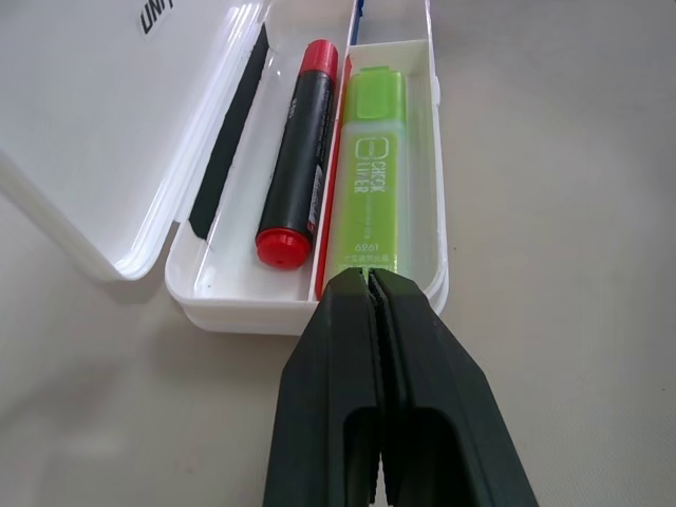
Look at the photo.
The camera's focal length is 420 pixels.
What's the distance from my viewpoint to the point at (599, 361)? approx. 4.4 inches
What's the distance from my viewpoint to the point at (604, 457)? approx. 3.9 inches
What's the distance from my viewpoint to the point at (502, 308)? approx. 5.0 inches
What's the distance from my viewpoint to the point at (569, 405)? approx. 4.2 inches
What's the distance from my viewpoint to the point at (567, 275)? approx. 5.1 inches
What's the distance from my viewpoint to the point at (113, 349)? approx. 5.3 inches
